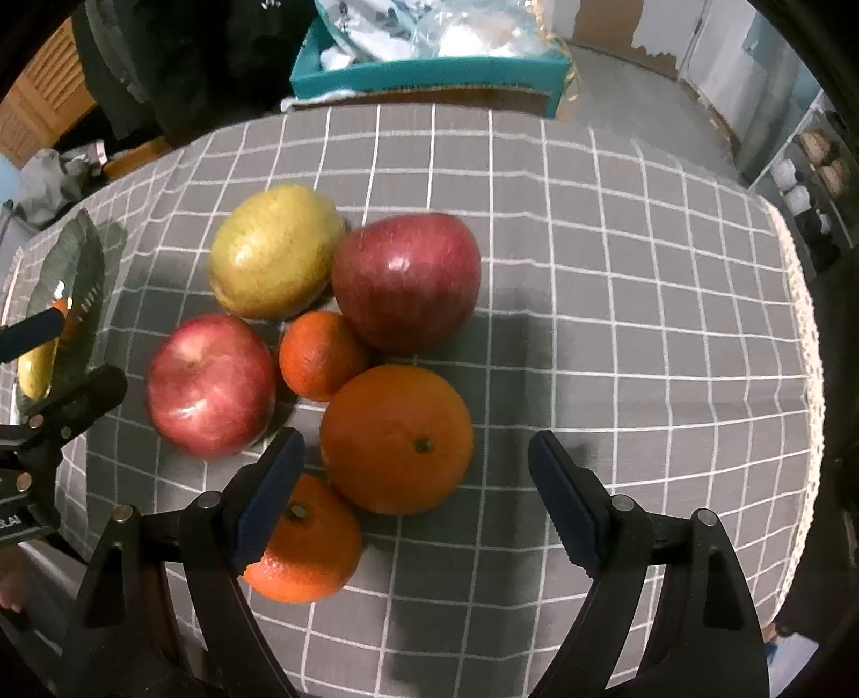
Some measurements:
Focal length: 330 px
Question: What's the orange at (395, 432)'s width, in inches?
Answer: About 2.4 inches.

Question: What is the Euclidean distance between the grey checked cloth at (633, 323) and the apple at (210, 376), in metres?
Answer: I get 0.231 metres.

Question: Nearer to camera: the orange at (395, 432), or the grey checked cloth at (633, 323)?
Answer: The orange is the nearer one.

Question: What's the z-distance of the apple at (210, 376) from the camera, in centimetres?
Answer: 12.0 centimetres, roughly.

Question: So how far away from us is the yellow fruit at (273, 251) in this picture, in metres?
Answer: The depth is 0.133 metres.

